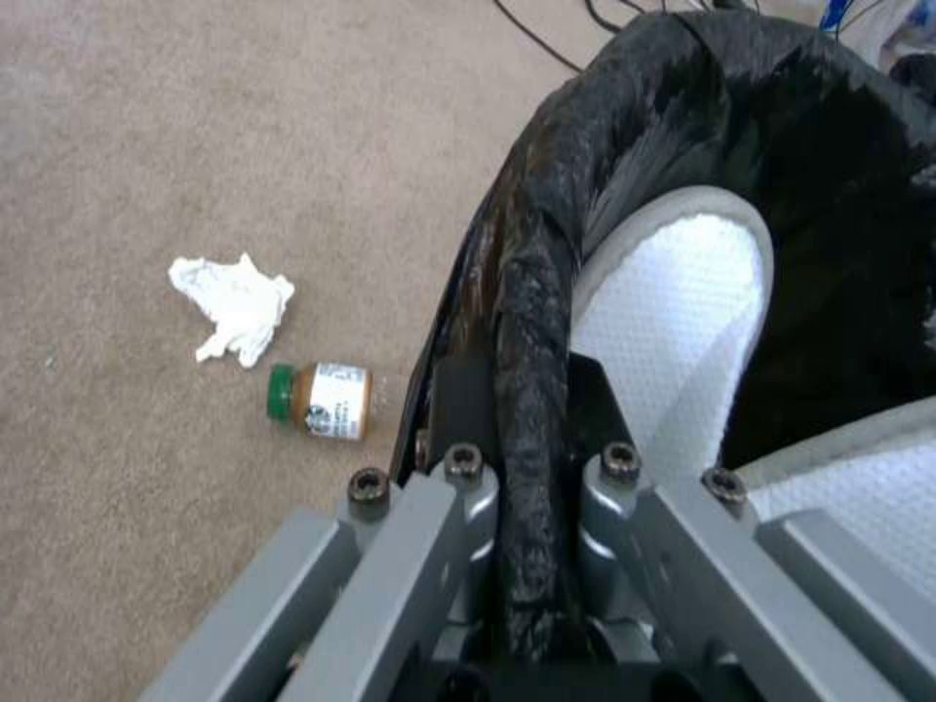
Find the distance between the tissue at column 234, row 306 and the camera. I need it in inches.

18.8in

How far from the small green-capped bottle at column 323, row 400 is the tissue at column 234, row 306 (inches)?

5.1in

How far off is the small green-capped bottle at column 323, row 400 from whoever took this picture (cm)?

43.2cm

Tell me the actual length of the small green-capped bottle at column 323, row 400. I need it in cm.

9.1cm

